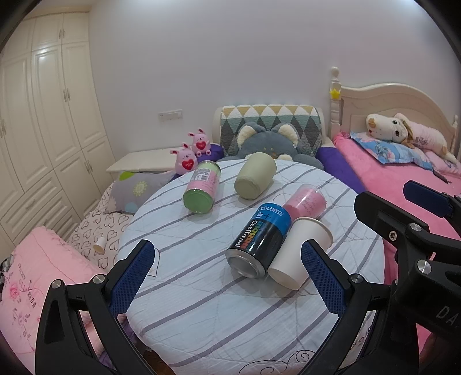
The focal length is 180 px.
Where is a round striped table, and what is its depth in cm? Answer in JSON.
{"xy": [202, 317], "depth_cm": 18.4}
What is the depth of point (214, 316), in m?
0.18
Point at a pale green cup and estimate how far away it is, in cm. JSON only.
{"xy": [255, 179], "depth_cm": 36.1}
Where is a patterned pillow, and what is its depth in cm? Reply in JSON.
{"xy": [135, 187], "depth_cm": 106.7}
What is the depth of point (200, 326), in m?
0.17
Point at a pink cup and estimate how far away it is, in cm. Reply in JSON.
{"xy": [305, 202], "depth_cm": 27.6}
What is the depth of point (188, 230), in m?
0.33
